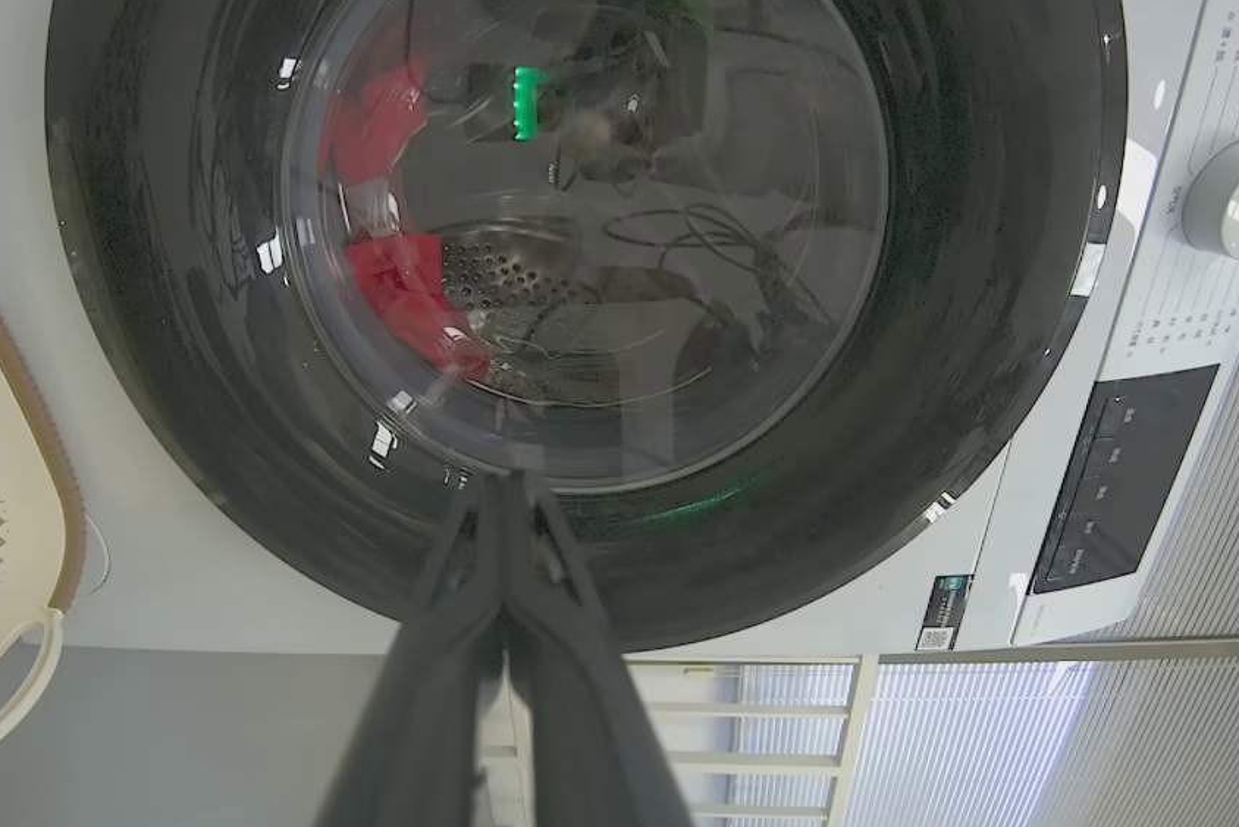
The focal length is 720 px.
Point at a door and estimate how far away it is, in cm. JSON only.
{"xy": [173, 338], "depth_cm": 33.9}
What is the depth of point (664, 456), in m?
0.393
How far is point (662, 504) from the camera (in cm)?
38.1
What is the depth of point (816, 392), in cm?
35.2
